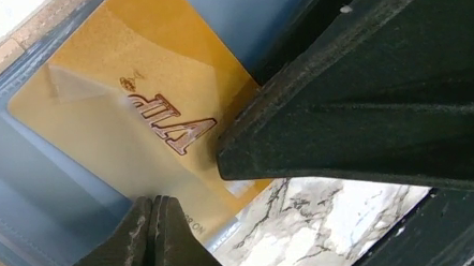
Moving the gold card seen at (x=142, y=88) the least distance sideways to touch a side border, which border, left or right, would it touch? Left.
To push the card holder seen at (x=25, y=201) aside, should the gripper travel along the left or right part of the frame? Left.
